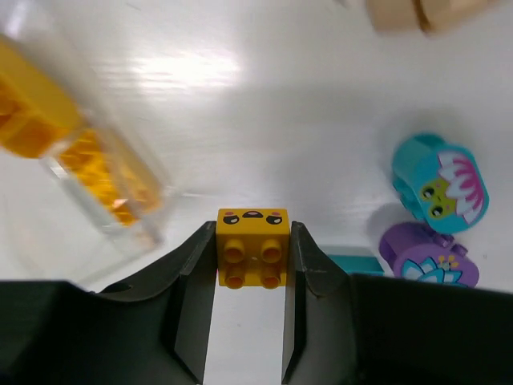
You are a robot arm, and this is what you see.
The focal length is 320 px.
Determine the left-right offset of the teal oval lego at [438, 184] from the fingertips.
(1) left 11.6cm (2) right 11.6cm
2
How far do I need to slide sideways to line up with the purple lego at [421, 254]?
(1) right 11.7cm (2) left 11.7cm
1
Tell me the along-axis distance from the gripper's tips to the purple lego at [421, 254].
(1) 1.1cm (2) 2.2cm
2
